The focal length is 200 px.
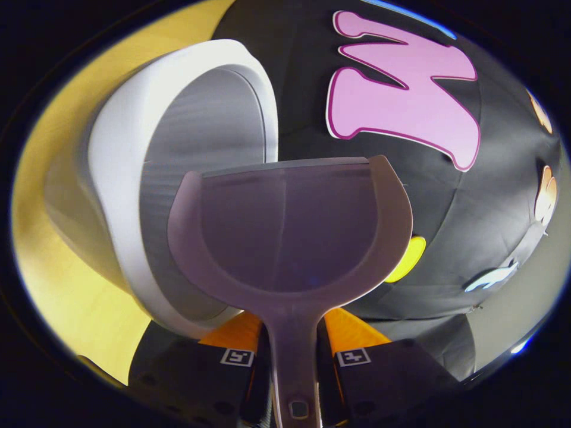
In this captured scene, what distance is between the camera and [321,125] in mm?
311

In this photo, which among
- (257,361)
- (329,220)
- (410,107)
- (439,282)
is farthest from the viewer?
(439,282)

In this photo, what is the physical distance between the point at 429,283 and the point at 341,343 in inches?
24.23

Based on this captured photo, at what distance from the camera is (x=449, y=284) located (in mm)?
442

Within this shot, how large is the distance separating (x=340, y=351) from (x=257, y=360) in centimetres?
3.8

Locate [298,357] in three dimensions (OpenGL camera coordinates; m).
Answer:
(0.006, -0.083, -0.071)

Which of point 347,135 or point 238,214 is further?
point 347,135

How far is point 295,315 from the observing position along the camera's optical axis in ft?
0.339

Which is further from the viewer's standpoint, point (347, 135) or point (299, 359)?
point (347, 135)

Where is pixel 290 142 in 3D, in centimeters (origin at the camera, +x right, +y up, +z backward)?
(0.9, 15.6, -34.1)

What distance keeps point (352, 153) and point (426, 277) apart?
487 millimetres

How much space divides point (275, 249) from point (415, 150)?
1.107 ft

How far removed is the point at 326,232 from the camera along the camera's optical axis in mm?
145

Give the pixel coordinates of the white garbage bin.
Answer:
(180,161)

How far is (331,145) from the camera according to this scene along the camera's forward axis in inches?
12.84

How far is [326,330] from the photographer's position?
3.46 inches

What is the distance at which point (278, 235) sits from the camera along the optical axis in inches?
5.89

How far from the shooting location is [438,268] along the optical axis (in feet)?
1.358

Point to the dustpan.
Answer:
(289, 232)
